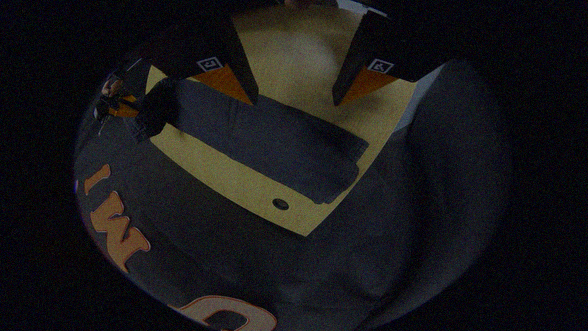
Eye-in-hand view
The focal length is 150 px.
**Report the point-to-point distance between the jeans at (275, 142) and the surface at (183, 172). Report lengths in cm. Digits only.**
46

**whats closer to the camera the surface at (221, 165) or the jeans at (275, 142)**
jeans at (275, 142)

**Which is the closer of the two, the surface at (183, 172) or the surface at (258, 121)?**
surface at (258, 121)

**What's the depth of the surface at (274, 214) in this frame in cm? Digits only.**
39

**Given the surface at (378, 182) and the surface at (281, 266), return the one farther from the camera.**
surface at (378, 182)

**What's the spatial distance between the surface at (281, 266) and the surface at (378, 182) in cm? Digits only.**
49

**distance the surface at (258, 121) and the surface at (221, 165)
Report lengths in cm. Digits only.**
21

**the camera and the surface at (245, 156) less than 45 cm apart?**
yes

